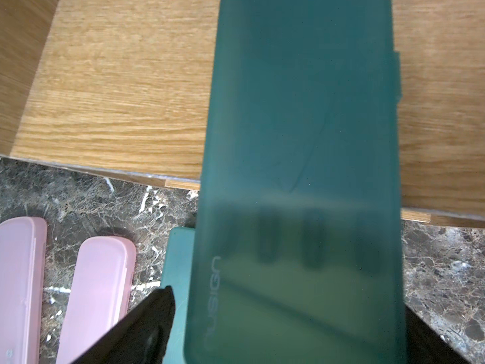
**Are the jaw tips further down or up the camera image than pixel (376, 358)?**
up

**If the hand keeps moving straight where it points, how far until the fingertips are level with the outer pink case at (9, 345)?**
4in

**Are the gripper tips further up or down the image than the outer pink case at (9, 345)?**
up

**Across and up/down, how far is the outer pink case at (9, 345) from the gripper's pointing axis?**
left: 14in, down: 10in

